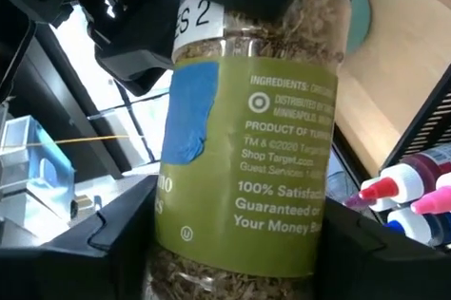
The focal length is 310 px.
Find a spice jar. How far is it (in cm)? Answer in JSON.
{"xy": [251, 119], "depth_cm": 6.5}
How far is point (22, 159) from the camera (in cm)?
317.1
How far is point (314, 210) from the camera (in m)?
0.07
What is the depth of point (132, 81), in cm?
16.4
